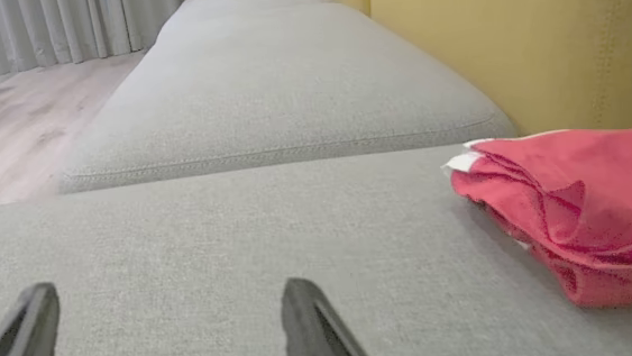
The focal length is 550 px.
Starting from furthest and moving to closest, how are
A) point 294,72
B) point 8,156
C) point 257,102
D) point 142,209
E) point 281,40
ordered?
point 8,156 > point 281,40 > point 294,72 > point 257,102 > point 142,209

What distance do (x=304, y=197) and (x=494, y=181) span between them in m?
0.126

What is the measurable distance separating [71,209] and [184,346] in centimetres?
22.3

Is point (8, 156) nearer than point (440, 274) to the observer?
No

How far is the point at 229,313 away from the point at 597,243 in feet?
0.529

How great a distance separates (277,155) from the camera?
0.648 meters

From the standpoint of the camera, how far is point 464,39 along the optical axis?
91.8cm

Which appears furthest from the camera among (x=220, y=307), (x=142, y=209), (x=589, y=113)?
(x=589, y=113)

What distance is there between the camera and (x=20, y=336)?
0.081 m

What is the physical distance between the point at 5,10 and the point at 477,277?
157.00 inches

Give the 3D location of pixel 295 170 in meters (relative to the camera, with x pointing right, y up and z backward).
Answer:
(-0.018, 0.006, -0.482)

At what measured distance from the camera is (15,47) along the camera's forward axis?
11.644 feet

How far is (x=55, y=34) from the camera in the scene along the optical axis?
356.3cm

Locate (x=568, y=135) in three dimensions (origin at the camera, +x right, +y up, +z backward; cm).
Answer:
(13.8, 2.2, -36.3)

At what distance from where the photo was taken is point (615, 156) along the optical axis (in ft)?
1.127

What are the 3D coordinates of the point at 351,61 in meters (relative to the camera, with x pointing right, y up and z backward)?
(0.046, 0.165, -0.867)

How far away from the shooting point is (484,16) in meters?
0.844

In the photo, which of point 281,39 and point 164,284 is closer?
point 164,284

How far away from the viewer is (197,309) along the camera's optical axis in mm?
276

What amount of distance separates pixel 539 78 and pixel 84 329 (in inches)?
23.36

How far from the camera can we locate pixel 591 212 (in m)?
0.264

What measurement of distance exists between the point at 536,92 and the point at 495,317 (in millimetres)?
485

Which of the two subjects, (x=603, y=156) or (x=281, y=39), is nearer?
(x=603, y=156)
